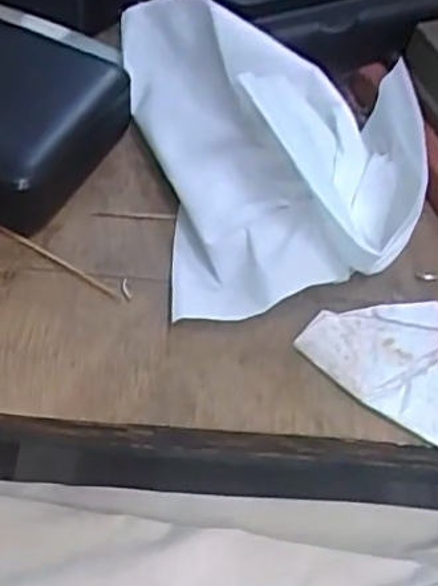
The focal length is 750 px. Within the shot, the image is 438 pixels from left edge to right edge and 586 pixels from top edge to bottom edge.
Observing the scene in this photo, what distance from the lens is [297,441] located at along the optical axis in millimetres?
223

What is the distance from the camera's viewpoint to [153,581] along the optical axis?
209mm

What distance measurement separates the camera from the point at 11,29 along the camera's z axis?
291mm

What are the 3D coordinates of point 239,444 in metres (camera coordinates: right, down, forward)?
(0.006, 0.046, 0.224)

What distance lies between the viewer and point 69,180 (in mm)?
277

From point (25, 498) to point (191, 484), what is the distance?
0.053 metres

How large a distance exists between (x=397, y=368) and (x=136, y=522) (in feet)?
0.304

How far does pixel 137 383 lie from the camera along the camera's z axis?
0.224m

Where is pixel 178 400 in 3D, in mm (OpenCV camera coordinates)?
(-12, 32, 222)

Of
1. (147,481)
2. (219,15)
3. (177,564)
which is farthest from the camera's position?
(219,15)

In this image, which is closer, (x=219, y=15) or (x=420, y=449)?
(x=420, y=449)

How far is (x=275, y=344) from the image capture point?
0.238 m

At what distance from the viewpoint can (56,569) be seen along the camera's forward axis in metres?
0.211

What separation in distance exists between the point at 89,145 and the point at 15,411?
0.109 meters

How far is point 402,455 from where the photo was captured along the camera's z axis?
0.227m

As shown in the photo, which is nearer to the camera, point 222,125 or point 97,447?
point 97,447

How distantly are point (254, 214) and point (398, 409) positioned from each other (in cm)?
7.7

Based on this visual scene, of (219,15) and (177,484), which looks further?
(219,15)

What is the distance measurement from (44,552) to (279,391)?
86 mm

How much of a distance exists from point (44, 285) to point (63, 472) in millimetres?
61

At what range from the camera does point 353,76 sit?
0.323m

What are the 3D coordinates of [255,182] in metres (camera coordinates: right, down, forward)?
(0.012, -0.036, 0.262)

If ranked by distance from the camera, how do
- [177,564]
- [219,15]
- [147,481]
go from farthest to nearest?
[219,15] > [147,481] > [177,564]
